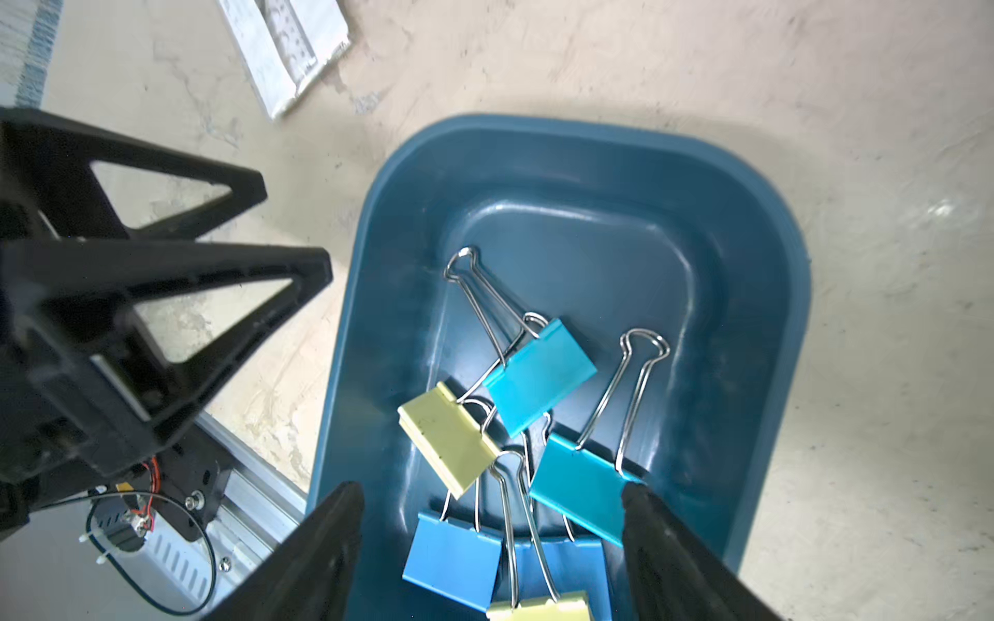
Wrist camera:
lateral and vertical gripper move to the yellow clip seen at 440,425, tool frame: 2.8 centimetres to the left, then 4.8 centimetres down
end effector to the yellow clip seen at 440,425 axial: 7.8 centimetres
